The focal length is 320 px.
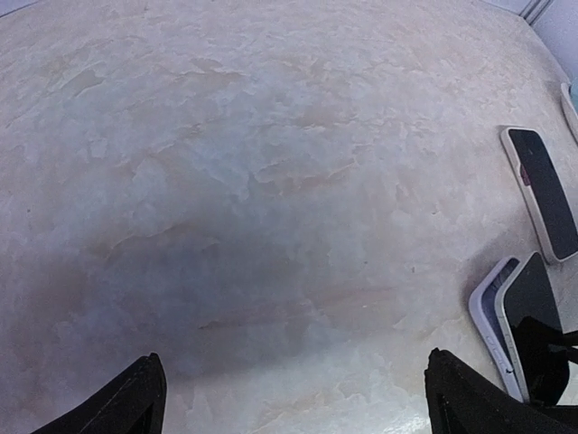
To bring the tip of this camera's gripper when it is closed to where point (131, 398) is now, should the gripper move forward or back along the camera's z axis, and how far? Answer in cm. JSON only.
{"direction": "back", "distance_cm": 2.2}

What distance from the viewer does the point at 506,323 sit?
18.1cm

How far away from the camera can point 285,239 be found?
0.671ft

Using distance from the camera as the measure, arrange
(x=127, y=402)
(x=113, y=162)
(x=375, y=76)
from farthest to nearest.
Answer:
(x=375, y=76) > (x=113, y=162) > (x=127, y=402)

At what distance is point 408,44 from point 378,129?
14.8 cm

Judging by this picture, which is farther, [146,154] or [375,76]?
[375,76]

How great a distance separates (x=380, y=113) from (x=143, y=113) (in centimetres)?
19.5

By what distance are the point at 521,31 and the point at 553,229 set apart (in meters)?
0.459

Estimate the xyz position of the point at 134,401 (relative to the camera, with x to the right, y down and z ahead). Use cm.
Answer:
(-4.5, 5.3, 7.3)

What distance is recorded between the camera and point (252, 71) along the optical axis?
25.0cm

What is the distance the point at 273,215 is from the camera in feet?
0.684

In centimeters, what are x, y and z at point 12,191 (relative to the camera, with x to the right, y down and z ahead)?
(-21.1, -2.0, 17.8)

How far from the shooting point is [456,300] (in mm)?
210

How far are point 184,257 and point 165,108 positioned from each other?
11.7 centimetres

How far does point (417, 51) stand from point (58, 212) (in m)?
0.377

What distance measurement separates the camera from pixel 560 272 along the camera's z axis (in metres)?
0.241

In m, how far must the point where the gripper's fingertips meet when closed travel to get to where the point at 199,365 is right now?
0.099

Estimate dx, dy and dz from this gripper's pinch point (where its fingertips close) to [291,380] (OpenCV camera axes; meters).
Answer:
(0.000, 0.046, 0.080)

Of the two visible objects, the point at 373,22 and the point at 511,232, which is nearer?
the point at 511,232

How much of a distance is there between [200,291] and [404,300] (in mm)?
133

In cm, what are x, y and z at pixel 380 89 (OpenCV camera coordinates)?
(8.3, -11.8, 26.9)

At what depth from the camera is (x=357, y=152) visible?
0.238 meters

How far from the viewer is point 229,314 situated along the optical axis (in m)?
0.182

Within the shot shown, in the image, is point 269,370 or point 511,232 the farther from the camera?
point 511,232

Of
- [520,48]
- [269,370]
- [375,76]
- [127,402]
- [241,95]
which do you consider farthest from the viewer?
[520,48]

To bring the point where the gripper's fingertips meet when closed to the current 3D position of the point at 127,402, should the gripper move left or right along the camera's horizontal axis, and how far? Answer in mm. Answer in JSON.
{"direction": "left", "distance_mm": 46}

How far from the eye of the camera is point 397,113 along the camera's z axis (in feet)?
0.859
